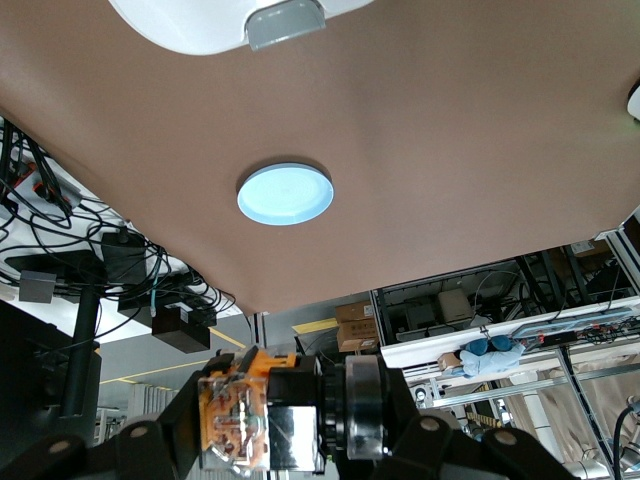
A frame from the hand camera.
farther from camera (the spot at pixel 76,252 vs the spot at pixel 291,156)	spot at pixel 76,252
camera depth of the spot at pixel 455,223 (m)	0.989
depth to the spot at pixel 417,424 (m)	0.110
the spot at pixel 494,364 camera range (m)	2.377
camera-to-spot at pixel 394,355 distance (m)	2.481
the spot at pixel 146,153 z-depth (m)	0.622
